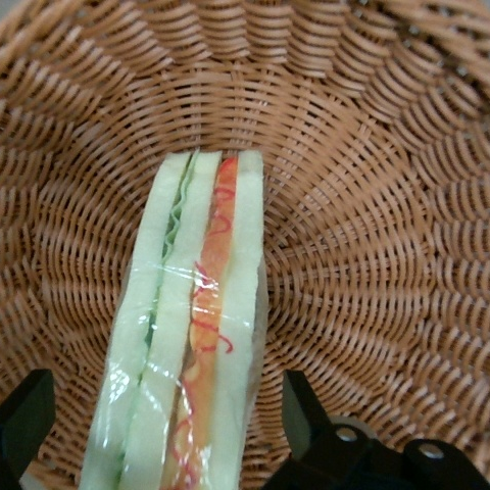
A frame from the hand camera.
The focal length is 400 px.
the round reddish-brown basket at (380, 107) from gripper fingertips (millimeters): 149
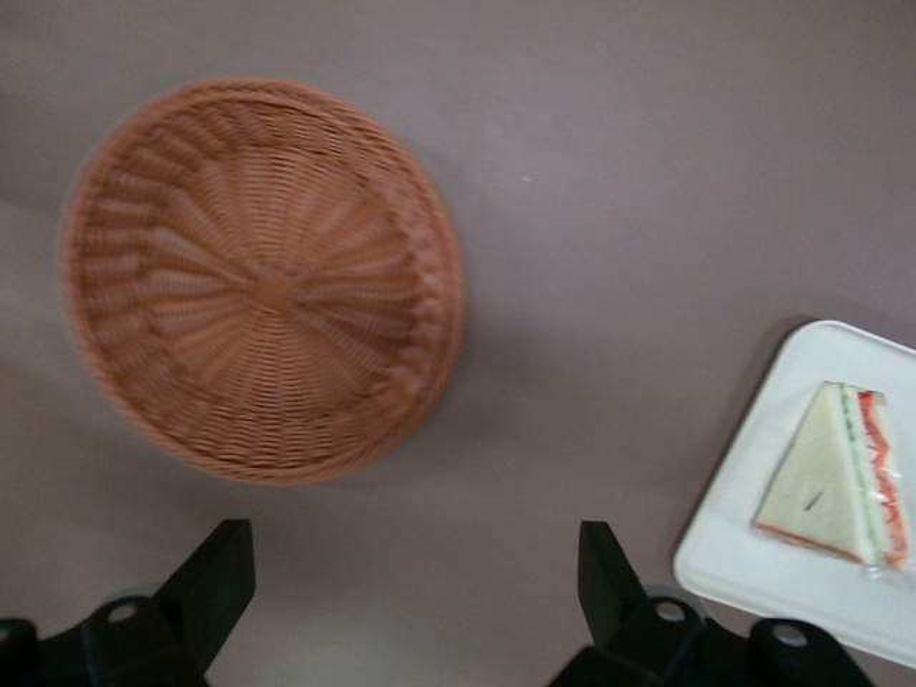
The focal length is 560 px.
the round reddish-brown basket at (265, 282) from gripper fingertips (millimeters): 330
